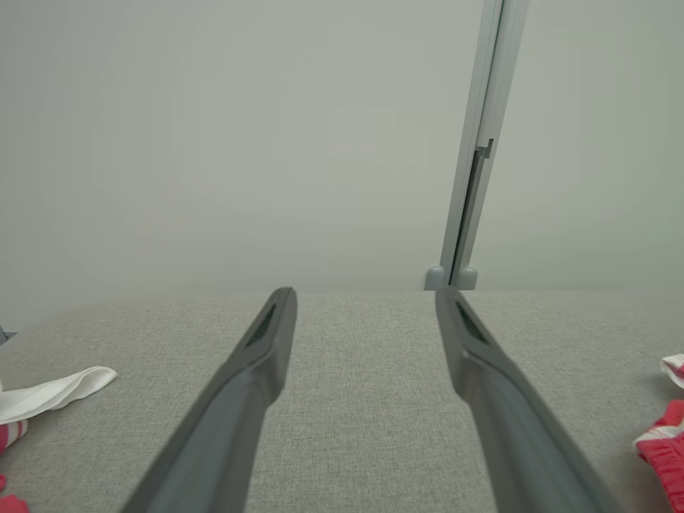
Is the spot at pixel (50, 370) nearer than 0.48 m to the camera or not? yes
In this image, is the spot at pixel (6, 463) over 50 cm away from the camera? no
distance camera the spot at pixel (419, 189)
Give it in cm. Depth: 67.2 cm.
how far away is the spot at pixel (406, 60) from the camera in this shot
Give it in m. I'd estimate 0.576 m.
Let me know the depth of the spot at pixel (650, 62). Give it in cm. I'd say 56.1 cm.
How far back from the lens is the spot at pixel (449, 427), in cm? That's 23.1 cm.
